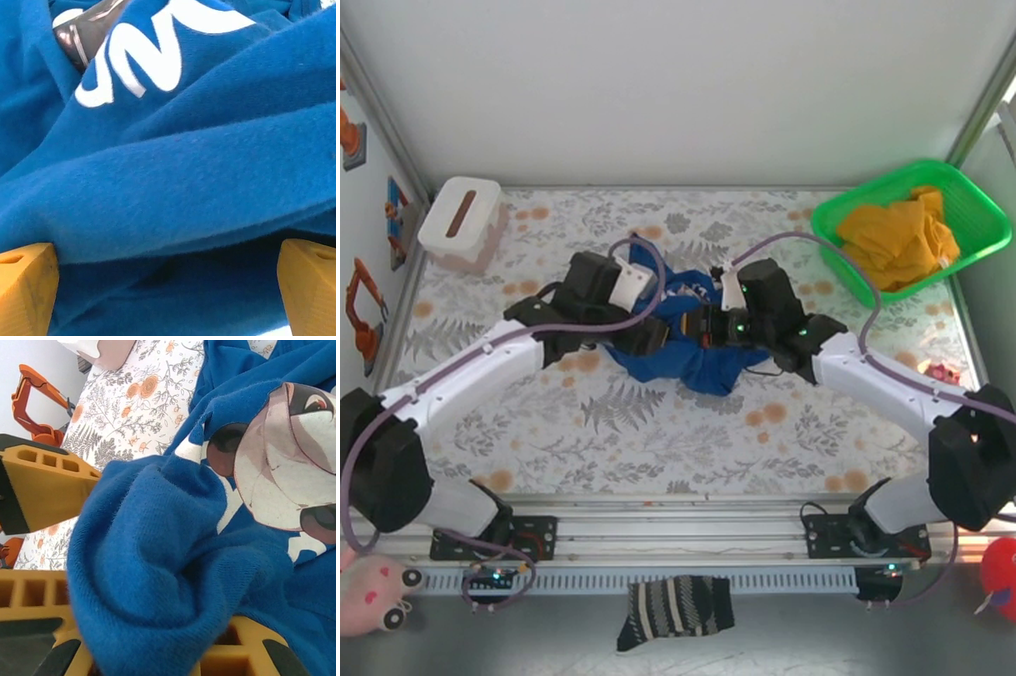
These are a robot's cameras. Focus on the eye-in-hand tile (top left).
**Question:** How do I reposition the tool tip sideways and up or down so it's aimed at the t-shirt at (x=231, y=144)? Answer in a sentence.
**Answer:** Slide 1.3 cm right and 4.0 cm up.

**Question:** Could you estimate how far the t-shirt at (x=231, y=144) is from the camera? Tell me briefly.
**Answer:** Around 7.1 cm.

